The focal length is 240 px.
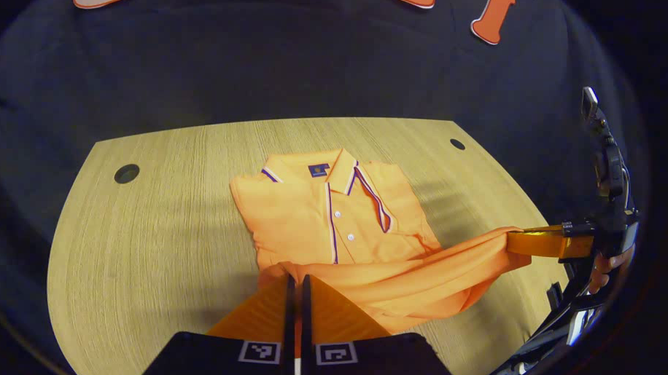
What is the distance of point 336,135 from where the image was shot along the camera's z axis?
54.4cm

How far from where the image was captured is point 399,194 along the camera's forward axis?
0.42 meters

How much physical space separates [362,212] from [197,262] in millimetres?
260

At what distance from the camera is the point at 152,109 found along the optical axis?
374 mm

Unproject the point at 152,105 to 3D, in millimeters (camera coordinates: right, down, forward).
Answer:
(-389, -206, 367)

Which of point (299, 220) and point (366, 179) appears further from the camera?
point (366, 179)

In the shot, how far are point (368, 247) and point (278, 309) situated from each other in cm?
24.3

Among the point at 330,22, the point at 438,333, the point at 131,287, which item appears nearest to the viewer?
the point at 131,287

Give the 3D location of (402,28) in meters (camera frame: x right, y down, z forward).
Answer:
(0.173, -0.395, 0.388)

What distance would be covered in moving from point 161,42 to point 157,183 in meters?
0.31

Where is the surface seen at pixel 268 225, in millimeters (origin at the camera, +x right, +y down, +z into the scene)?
(-91, 61, 311)

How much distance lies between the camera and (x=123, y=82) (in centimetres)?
28.2

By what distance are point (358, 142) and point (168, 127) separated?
1.503ft

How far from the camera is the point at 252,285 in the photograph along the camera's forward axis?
25.4 cm

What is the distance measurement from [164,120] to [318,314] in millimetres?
550

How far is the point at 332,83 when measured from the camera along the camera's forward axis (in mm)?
498

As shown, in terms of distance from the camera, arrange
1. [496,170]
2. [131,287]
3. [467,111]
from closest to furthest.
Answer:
[131,287], [496,170], [467,111]

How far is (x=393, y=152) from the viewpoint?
535 mm

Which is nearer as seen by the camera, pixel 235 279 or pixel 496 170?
pixel 235 279

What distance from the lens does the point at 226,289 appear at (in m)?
0.24

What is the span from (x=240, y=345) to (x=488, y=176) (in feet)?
2.26

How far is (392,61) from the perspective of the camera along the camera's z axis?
1.555ft

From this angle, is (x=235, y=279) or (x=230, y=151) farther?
(x=230, y=151)
